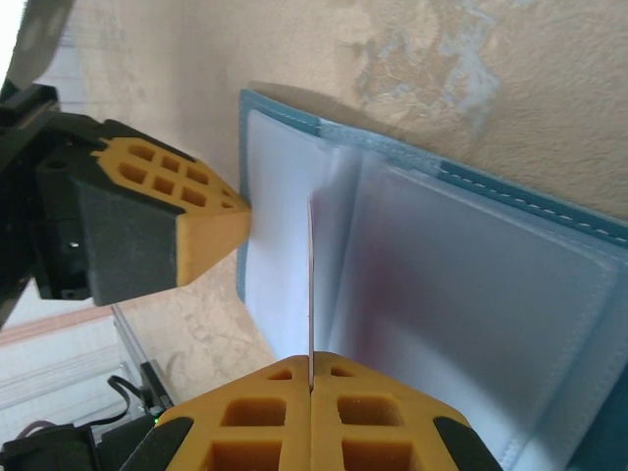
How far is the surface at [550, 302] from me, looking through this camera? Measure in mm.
76 mm

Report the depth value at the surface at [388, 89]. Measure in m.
0.10 m

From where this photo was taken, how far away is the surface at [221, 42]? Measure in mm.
172 mm

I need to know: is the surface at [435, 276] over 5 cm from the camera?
yes

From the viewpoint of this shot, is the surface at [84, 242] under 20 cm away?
yes

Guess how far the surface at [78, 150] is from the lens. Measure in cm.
14 cm

